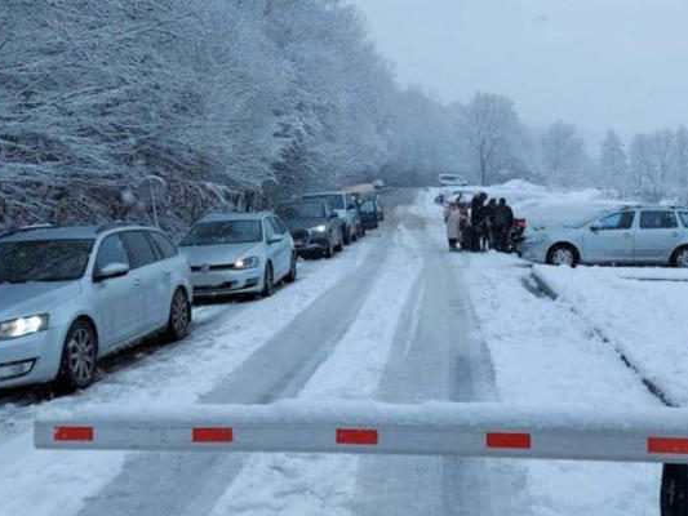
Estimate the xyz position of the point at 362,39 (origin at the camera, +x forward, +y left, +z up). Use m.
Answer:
(38.83, -0.84, 10.28)

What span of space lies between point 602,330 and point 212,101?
1301 cm

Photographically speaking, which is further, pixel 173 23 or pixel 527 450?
pixel 173 23

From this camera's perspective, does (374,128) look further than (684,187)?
Yes

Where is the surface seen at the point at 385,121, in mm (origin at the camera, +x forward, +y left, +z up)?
(43257, -2147, 7119)

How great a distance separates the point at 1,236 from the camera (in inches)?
332

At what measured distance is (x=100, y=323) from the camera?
24.4ft

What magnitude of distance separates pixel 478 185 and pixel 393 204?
139 feet

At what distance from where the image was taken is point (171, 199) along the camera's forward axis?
22.1 meters

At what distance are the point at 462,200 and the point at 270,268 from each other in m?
14.1

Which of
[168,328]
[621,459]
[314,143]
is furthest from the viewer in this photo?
[314,143]

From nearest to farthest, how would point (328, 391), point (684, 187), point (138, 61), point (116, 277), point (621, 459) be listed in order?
1. point (621, 459)
2. point (684, 187)
3. point (328, 391)
4. point (116, 277)
5. point (138, 61)

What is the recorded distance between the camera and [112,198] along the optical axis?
62.7ft

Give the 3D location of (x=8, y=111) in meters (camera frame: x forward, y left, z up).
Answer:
(10.38, 4.32, 1.89)

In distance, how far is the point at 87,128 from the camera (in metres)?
13.6

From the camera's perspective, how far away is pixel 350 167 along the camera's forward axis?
43465 millimetres

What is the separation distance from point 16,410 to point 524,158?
704cm

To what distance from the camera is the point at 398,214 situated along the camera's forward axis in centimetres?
5118

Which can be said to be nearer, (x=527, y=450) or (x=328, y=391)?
(x=527, y=450)

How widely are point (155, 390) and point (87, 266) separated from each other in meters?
1.53

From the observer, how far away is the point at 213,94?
19355mm

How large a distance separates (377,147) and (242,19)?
69.7ft

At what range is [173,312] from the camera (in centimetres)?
952
